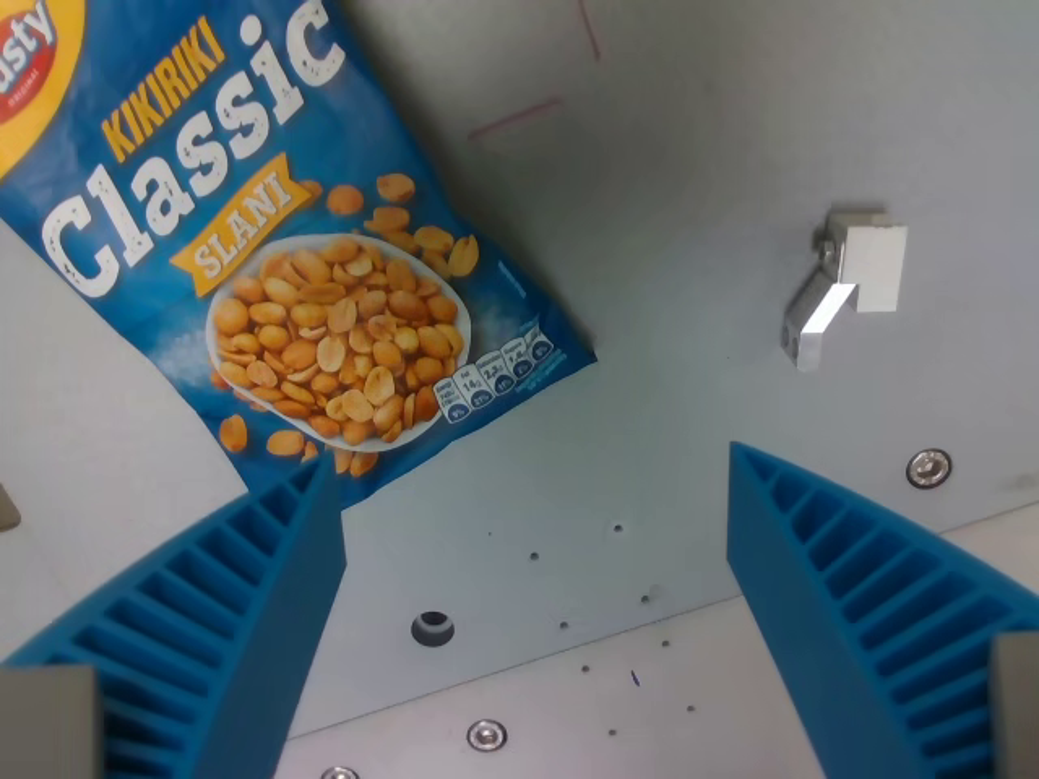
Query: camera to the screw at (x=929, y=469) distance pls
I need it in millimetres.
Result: 390 millimetres, roughly.
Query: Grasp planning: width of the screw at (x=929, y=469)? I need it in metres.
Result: It measures about 0.018 metres.
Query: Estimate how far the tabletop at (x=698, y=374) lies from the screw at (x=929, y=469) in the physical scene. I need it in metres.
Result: Roughly 0.103 metres.
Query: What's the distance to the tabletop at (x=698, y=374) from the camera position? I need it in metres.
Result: 0.371 metres from the camera.
